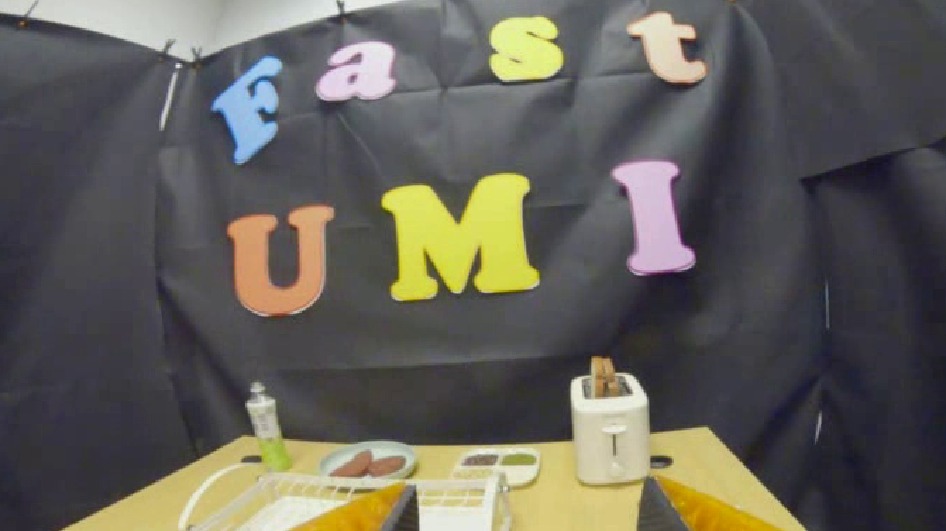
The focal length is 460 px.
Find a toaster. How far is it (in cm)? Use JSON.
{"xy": [606, 417], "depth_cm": 65.6}
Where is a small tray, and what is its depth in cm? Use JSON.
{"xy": [488, 459], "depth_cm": 79.0}
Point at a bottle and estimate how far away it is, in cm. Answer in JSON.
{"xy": [262, 407], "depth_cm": 72.5}
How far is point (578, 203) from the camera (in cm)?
96.1
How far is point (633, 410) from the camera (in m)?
0.651
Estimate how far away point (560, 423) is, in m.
0.973
